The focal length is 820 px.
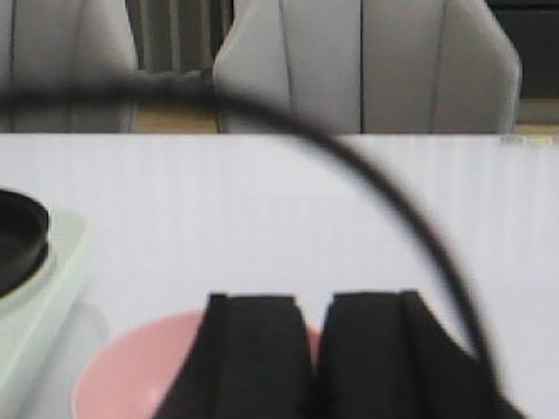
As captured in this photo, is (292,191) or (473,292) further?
(292,191)

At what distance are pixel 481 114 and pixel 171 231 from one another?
0.687 m

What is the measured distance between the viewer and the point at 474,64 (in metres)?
1.255

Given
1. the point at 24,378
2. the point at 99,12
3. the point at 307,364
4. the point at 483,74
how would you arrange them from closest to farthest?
the point at 307,364 < the point at 24,378 < the point at 483,74 < the point at 99,12

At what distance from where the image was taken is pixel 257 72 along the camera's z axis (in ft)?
4.276

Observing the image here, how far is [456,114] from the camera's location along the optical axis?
4.235 ft

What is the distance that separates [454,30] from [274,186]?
634 millimetres

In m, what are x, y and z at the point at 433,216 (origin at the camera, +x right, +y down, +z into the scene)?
(0.136, 0.006, 0.730)

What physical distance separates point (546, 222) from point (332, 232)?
0.186 meters

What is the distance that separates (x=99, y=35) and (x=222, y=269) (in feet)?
2.583

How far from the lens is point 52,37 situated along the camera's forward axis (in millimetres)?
1381

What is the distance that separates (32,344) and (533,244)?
40.8 centimetres

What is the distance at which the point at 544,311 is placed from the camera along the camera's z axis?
0.578m

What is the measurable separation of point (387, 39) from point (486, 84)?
20.6 centimetres

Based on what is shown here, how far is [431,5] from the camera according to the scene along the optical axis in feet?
4.359

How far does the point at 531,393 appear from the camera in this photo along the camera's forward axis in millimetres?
494

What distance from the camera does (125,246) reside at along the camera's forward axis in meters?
0.685

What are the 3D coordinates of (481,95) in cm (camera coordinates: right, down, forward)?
(31.0, -17.3, 124.3)

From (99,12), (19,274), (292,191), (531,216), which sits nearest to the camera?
(19,274)

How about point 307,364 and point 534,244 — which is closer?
point 307,364

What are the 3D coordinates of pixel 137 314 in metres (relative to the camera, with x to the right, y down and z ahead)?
(-0.098, 0.072, 0.584)

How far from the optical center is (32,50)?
1402 mm

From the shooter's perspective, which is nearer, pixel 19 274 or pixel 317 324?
pixel 19 274
